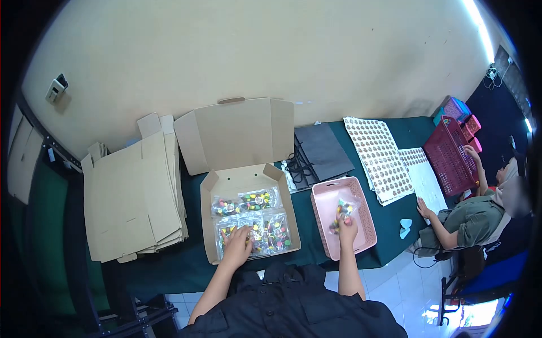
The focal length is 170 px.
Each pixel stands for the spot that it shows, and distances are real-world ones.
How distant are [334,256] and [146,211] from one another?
0.675m

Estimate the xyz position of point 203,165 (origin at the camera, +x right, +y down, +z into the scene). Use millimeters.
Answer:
(-311, -28, 717)

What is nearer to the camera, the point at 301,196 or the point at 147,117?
the point at 147,117

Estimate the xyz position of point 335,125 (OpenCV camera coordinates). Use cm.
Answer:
(34.2, -25.5, 89.9)

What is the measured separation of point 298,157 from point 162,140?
0.578 meters

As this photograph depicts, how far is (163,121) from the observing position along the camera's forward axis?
0.543m

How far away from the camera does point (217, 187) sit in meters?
0.738

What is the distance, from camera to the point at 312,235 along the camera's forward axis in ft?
2.195

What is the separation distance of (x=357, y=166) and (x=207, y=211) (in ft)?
2.346

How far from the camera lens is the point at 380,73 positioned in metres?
0.659

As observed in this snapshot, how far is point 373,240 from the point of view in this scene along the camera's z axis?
1.994 feet

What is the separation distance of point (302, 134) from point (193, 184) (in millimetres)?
567

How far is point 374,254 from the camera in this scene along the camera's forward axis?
0.583 metres

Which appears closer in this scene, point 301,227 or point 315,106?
point 301,227

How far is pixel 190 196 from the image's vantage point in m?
0.698

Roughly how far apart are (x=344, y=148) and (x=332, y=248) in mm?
493

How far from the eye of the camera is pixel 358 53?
1.978 ft

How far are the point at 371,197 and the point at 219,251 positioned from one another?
708 millimetres

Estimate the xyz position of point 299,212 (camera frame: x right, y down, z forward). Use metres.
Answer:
(0.107, 0.172, 0.712)

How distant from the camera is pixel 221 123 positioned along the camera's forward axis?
661 mm
